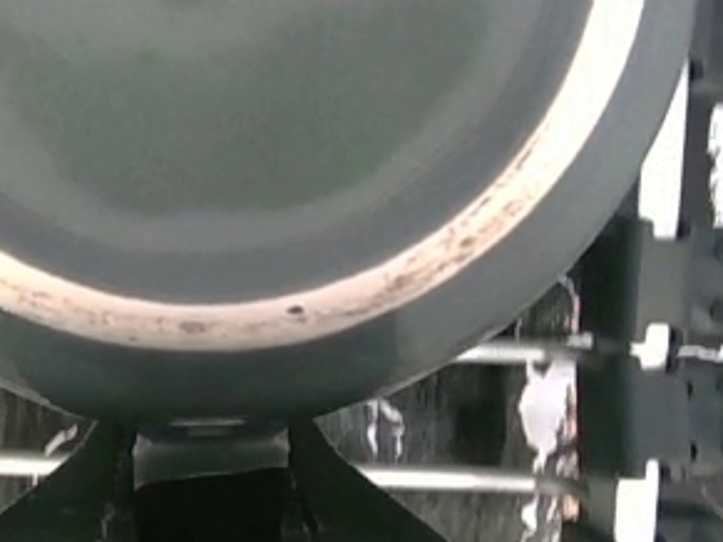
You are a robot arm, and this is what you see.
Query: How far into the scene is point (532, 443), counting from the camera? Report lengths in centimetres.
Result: 22.4 cm
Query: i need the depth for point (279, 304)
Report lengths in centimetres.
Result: 7.6 cm
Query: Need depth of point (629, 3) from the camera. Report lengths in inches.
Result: 3.2 in
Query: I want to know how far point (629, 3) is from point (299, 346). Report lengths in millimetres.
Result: 38 mm
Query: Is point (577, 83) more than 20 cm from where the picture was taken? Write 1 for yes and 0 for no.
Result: 0
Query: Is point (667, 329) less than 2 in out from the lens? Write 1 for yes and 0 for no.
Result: 0
